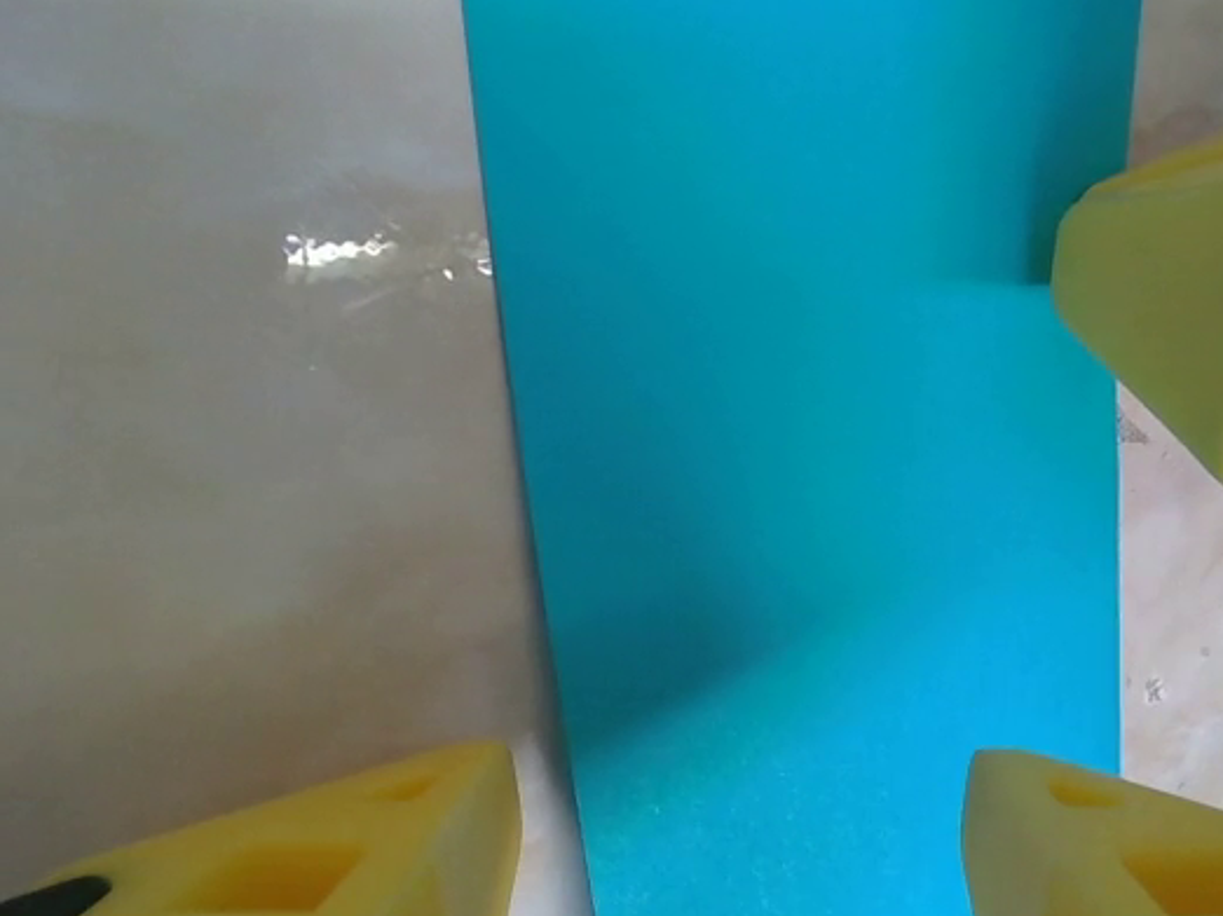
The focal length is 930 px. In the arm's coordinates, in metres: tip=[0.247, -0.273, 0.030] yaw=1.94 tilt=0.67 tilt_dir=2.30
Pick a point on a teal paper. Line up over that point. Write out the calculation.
Teal paper: pixel (793, 118)
Where the gripper would land: (655, 721)
Error right in the image ≈ 0.019 m
Error up in the image ≈ 0.068 m
Image right, in the arm's axes = (cos(yaw), sin(yaw)) = (cos(1.94), sin(1.94)) = (-0.361, 0.933)
Image up, in the arm's axes = (-sin(yaw), cos(yaw)) = (-0.933, -0.361)
Move = error right · image right + error up · image up = 0.019 · (-0.361, 0.933) + 0.068 · (-0.933, -0.361) = (-0.070, -0.007) m
Target = tip + move = (0.247, -0.273) + (-0.070, -0.007) = (0.177, -0.280) m
Distance to move = √((-0.070)² + (-0.007)²) = 0.070 m
Already lined up (within 0.02 m)? 0.070 ≥ 0.02, so no
